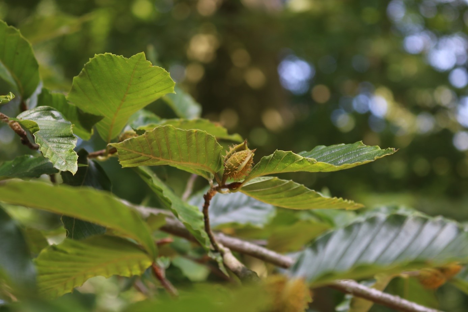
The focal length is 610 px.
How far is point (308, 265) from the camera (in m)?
0.303
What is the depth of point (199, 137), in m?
0.306
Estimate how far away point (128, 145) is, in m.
0.304
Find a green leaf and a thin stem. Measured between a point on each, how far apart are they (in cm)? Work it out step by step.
Green leaf: pixel (318, 160), depth ≈ 32.6 cm
Thin stem: pixel (207, 217), depth ≈ 33.8 cm
Difference in the image plane ≈ 6.7 cm
Depth difference = 33.8 − 32.6 = 1.2 cm
Straight-line distance = √(difference in the image plane² + depth difference²) = √(6.7² + 1.2²) = 6.8 cm
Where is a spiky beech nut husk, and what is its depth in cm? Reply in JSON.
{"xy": [239, 164], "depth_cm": 31.7}
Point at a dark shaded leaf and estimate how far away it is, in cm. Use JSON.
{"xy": [70, 113], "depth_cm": 36.0}
